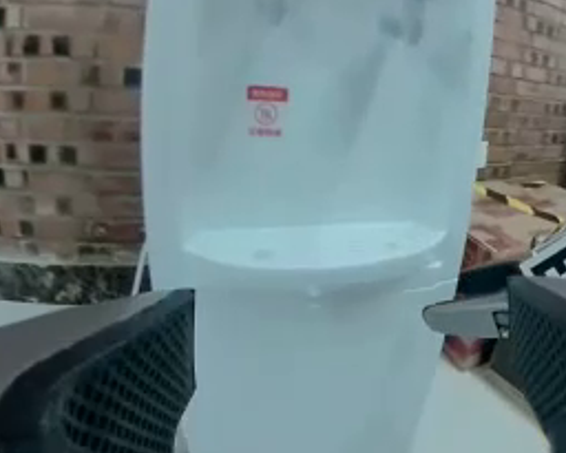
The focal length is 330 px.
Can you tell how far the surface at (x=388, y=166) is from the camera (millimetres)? The depth is 290 mm.
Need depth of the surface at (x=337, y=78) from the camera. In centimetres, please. I'd estimate 24.8 cm.
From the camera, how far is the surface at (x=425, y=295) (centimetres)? That's 32.0 cm.
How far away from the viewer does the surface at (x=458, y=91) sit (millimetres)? Approximately 248 mm.
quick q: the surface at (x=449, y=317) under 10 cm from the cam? No
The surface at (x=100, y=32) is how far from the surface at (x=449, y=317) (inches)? Around 31.5 in, point to point.
